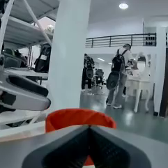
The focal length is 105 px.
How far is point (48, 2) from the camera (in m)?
1.068
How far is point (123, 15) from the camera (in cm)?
617.4
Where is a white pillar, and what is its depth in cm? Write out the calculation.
Pixel: (74, 51)
Edge pixels: (54, 30), (86, 34)
Size in pixels = √((86 - 54)² + (34 - 30)²) = 32 px
Real size ≈ 31.0 cm
Depth = focal length × real size / size in pixels = 105 × 31.0 / 32 = 101.7 cm
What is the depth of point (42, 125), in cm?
50.4
